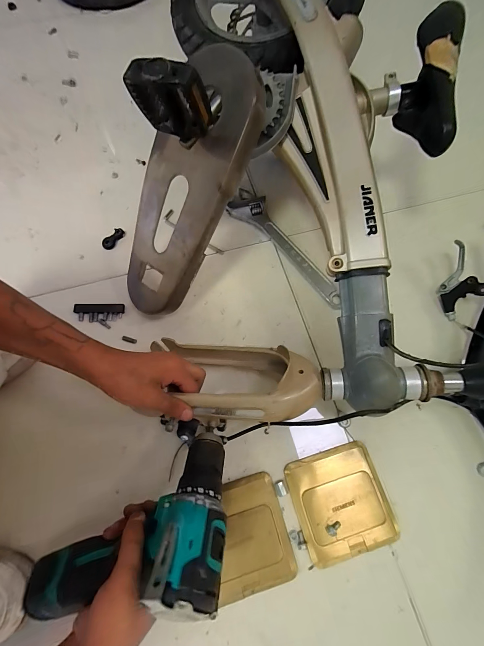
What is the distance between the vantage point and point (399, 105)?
389 millimetres

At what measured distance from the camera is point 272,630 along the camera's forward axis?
33.9 cm

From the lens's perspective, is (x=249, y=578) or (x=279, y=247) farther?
(x=279, y=247)

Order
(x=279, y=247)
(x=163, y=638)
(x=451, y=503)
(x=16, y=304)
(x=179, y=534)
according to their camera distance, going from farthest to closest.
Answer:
(x=279, y=247)
(x=451, y=503)
(x=163, y=638)
(x=16, y=304)
(x=179, y=534)

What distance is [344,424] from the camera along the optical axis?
1.338 ft

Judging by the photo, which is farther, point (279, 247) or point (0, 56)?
point (0, 56)

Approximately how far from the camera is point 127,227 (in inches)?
20.67

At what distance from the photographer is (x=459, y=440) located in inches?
16.00

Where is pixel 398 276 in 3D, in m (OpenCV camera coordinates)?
(0.260, -0.078, 0.478)

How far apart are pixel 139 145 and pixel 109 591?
662 mm

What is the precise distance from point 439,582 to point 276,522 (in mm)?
205

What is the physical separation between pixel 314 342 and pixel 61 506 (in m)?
0.411

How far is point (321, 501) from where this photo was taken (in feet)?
1.222

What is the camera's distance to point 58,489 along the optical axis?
384mm

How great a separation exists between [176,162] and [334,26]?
0.904 feet

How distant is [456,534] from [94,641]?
1.340 ft

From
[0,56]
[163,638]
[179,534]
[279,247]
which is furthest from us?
[0,56]

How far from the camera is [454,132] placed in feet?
1.123

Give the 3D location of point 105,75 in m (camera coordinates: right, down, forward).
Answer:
(-0.307, -0.559, 0.651)

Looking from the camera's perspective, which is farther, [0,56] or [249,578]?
[0,56]

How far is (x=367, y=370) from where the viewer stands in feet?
1.124

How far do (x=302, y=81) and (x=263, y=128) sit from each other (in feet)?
0.290

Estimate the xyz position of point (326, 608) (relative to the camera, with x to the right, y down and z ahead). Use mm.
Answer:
(100, 340, 343)
